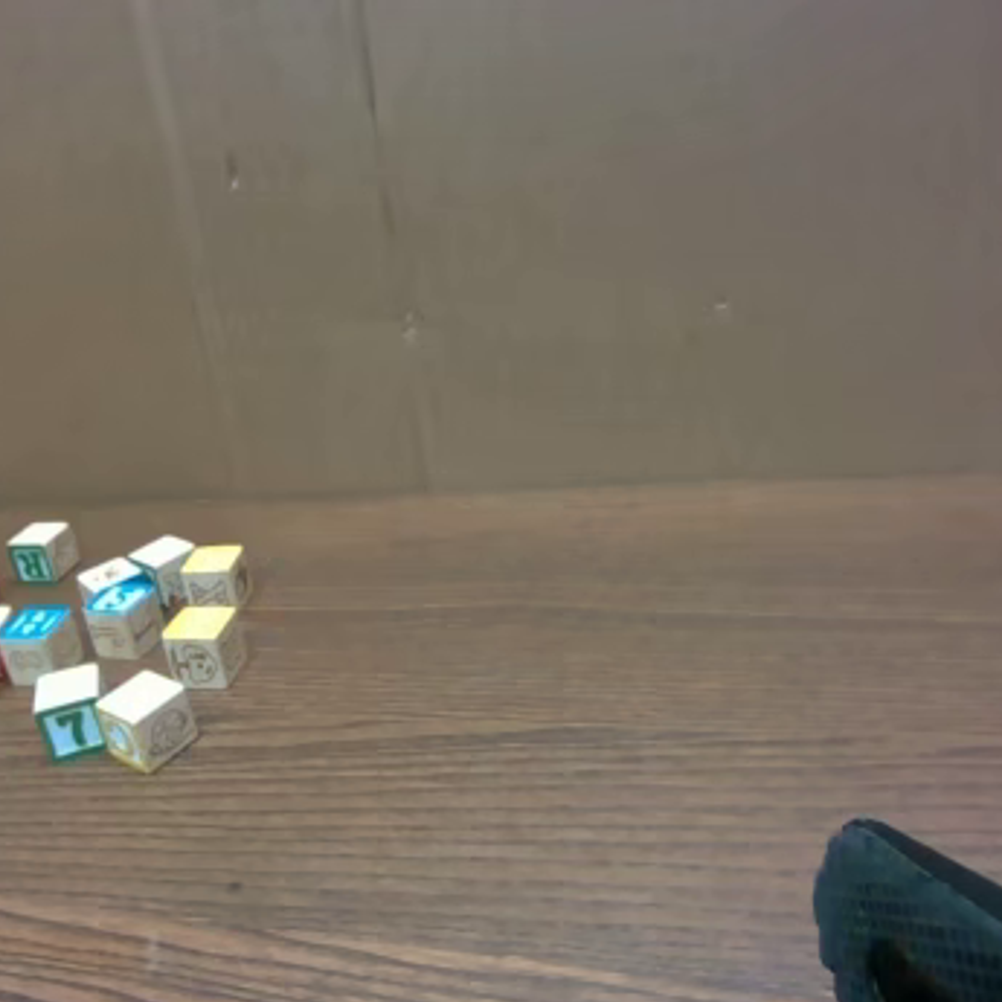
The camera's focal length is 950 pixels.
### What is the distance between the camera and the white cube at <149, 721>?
That's 41.1 centimetres.

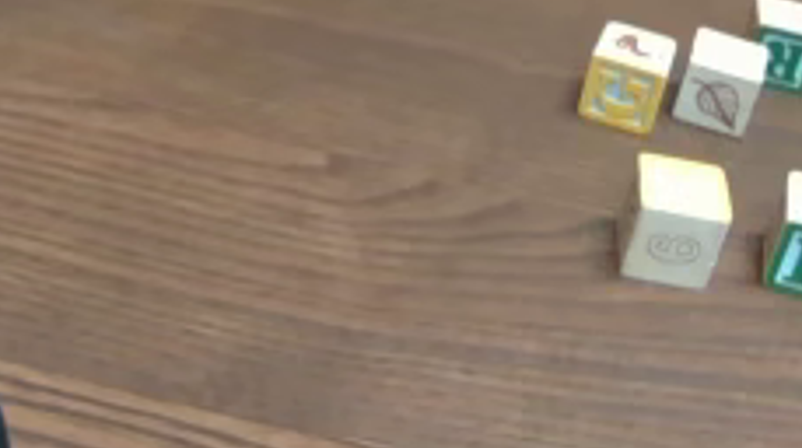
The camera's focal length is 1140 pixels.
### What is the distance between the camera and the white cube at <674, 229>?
That's 37.0 centimetres.

